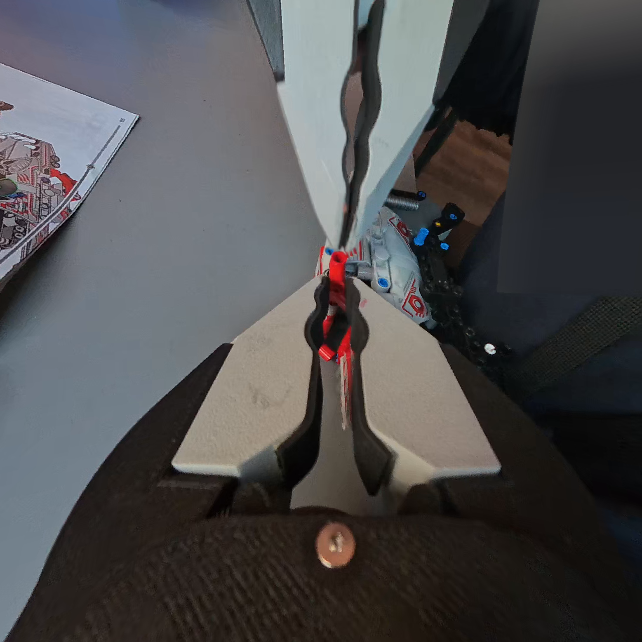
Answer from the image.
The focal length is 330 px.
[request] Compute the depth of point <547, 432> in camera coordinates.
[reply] Roughly 149 millimetres.
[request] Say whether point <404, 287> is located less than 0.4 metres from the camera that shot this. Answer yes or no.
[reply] Yes.
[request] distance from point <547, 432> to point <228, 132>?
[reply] About 292 millimetres apart.
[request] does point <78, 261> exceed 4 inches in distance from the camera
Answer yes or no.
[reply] Yes.
